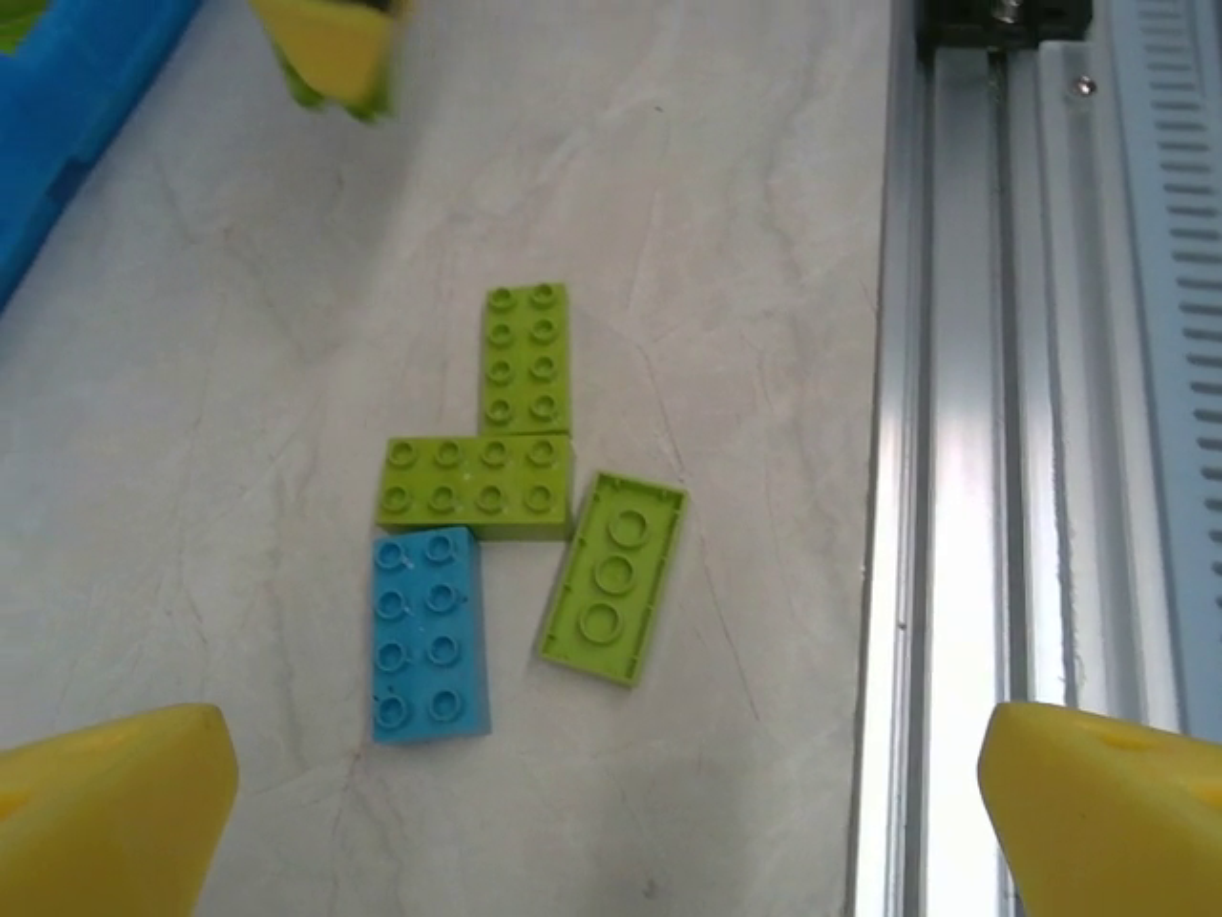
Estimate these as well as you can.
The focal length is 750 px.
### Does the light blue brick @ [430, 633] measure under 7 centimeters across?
yes

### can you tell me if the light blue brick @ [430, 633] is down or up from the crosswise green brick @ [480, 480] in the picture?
down

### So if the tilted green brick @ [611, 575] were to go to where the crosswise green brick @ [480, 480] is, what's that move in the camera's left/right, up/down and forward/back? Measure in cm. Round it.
left 4, then up 3, then forward 1

